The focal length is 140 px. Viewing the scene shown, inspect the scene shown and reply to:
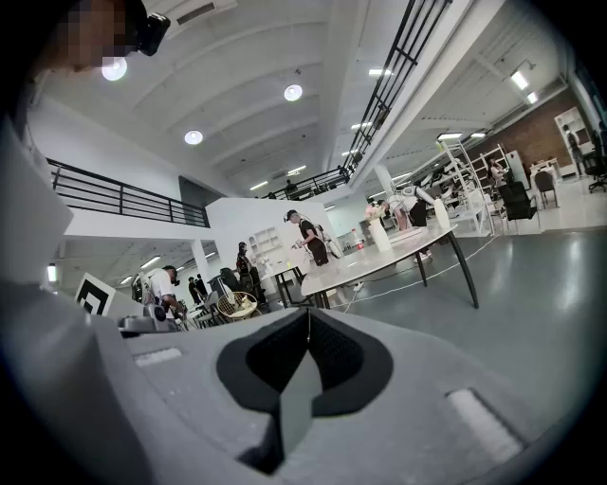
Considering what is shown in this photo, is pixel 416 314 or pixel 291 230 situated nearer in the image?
pixel 416 314

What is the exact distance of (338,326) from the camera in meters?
0.09

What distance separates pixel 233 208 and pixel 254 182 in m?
4.80

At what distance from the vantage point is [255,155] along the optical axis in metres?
6.40

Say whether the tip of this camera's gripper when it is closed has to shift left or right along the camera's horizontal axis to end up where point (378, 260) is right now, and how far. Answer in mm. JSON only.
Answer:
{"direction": "right", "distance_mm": 426}

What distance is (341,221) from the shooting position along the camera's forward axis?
7.00 metres

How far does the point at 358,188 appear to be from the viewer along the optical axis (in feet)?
18.67

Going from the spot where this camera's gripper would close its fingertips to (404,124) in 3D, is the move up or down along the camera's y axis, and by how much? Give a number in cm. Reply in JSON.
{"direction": "up", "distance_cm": 231.0}

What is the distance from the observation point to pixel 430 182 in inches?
90.03

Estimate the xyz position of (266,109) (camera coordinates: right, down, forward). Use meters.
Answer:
(-1.556, -4.921, 4.219)

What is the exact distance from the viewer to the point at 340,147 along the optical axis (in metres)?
7.41

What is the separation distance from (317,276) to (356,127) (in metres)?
7.92

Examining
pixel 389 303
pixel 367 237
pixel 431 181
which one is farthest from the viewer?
pixel 367 237

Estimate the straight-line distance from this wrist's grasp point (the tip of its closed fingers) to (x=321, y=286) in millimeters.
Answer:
724

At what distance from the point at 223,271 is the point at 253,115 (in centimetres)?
563.6

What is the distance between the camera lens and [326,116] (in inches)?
194.33

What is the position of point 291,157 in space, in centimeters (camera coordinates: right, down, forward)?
(-95.4, -472.9, 762.5)

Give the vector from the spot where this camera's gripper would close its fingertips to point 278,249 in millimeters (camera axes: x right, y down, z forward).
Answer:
(-924, 268, 4321)

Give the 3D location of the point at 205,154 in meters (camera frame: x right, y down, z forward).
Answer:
(-4.415, -3.637, 4.870)

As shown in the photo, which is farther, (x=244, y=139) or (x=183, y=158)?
(x=244, y=139)

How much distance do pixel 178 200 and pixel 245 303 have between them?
439.2cm

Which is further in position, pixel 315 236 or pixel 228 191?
pixel 228 191

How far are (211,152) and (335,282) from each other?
7217mm

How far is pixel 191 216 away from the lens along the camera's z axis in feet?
13.36

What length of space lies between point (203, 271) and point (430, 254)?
549.1 centimetres

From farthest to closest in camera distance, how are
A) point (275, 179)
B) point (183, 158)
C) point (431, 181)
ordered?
1. point (275, 179)
2. point (183, 158)
3. point (431, 181)

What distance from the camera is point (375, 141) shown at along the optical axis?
10.010 feet
